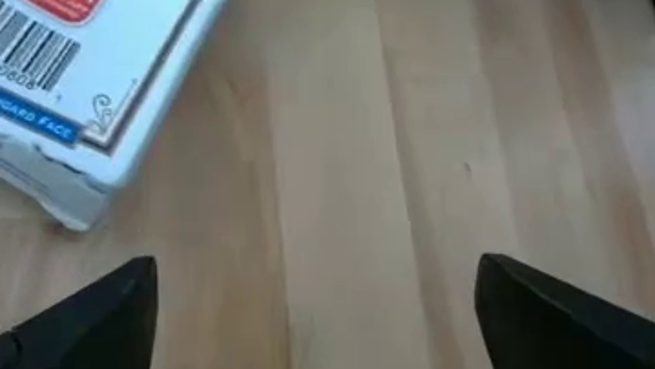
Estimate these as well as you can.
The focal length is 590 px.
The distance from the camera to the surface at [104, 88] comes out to 0.112 m.
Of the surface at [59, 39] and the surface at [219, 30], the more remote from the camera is the surface at [219, 30].
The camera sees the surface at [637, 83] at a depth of 0.281 m.
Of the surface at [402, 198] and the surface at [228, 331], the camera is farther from the surface at [402, 198].
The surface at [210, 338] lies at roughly 0.135 m from the camera.
